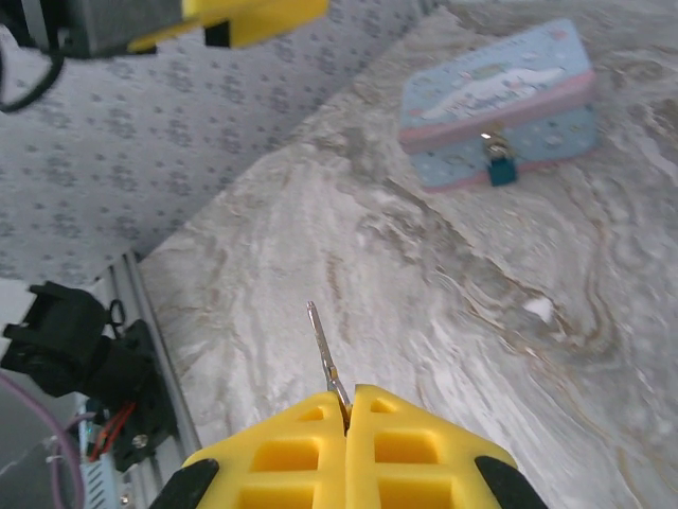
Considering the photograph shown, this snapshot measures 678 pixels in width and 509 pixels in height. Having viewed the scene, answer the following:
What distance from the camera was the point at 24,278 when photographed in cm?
62.7

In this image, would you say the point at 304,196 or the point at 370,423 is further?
the point at 304,196

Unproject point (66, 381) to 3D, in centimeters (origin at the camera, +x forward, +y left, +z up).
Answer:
(37.8, 25.4, -11.7)

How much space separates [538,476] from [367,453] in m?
0.242

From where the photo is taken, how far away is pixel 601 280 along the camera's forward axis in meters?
0.306

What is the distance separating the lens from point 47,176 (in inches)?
23.13

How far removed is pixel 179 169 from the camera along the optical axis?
0.684m

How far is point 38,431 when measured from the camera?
486mm

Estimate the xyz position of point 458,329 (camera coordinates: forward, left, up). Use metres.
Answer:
(0.336, -0.095, -0.061)

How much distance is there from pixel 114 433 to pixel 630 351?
0.462 m

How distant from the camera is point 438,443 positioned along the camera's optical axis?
68 millimetres

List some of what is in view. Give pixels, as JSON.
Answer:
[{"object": "key", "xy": [321, 341]}]

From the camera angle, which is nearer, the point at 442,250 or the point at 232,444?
the point at 232,444

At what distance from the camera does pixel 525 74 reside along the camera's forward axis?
376 mm

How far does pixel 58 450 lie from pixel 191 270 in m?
0.252

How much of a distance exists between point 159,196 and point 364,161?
0.362 meters

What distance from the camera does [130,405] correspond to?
1.430 feet
